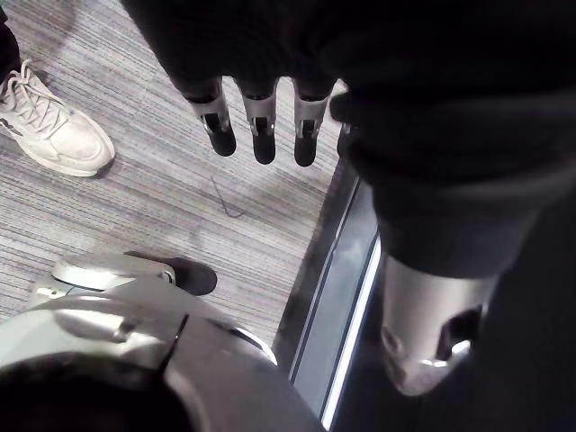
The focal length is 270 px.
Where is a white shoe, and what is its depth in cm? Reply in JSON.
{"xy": [55, 132], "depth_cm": 43.0}
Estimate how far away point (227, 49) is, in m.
0.075
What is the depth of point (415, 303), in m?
0.084
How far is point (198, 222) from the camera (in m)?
0.559
